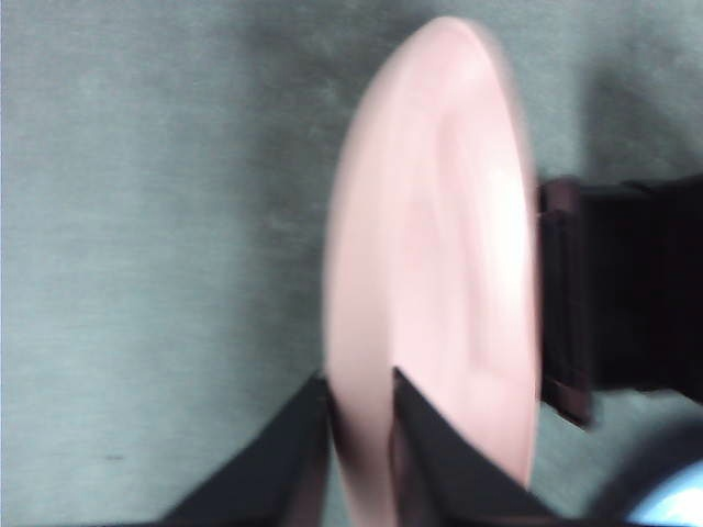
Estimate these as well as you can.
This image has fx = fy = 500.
**Question:** Depth reading at the spot at column 504, row 200?
**Answer:** Roughly 24.3 cm

**Question:** Tell me how far into the scene the spot at column 650, row 423 sits, measured from the camera.
**Answer:** Roughly 29.6 cm

**Question:** What's the depth of the spot at column 245, row 194 in this frame?
**Answer:** Roughly 27.0 cm

**Question:** If I'm looking through this camera, how far away is the spot at column 286, row 306?
**Answer:** Roughly 27.1 cm

**Question:** At what distance from the camera does the spot at column 81, row 410 appear?
**Answer:** Roughly 25.7 cm

